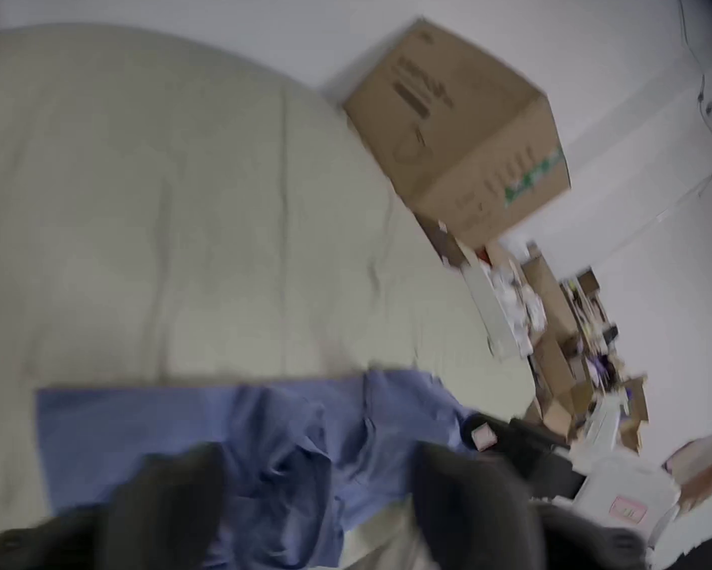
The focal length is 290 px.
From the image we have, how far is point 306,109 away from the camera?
702 millimetres

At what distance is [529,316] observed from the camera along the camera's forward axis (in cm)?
112.8

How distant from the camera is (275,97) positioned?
2.030 feet

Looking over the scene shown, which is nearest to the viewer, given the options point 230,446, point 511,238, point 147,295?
point 230,446

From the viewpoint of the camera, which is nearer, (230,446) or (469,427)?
(230,446)

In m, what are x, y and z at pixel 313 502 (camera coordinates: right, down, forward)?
(-0.025, 0.145, 0.152)

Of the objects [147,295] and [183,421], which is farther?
[147,295]

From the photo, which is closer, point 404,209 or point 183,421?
point 183,421

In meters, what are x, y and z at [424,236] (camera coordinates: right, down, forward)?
(0.177, -0.127, 0.731)

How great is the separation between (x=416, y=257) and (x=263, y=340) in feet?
1.434

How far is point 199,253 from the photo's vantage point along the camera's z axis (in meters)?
0.248

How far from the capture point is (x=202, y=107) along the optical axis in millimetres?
387

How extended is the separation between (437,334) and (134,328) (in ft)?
1.507

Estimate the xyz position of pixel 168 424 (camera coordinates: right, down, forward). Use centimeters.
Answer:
(-12.3, 9.0, 14.5)

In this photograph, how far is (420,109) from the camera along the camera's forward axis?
2.521 feet

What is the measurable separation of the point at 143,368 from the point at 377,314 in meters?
0.300

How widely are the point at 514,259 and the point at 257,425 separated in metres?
1.659

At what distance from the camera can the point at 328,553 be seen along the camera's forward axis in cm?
14.3

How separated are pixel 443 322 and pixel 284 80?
86.1cm

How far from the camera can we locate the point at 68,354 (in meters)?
0.124

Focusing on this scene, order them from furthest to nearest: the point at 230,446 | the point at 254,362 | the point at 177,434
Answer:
the point at 254,362 > the point at 230,446 > the point at 177,434

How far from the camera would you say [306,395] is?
23.3cm

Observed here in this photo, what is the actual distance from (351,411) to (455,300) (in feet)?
1.583
